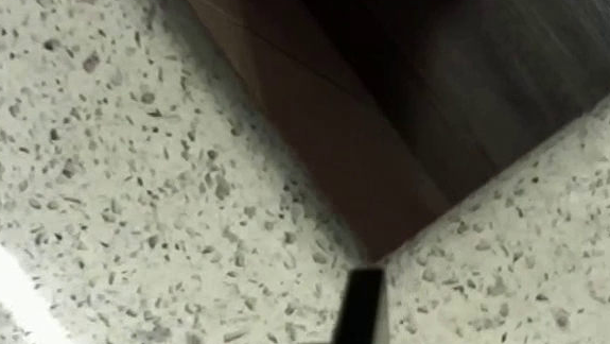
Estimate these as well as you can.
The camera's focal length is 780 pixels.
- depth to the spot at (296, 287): 25.2cm
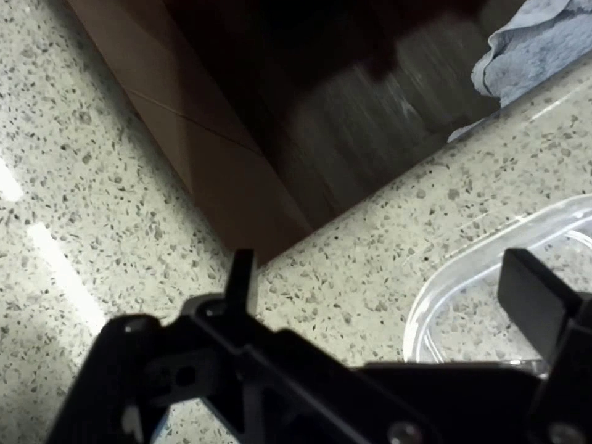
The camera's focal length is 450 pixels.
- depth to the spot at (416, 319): 23.5cm
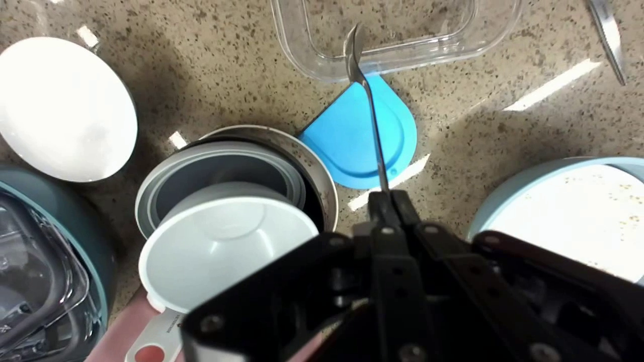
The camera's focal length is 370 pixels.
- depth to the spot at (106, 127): 34.5cm
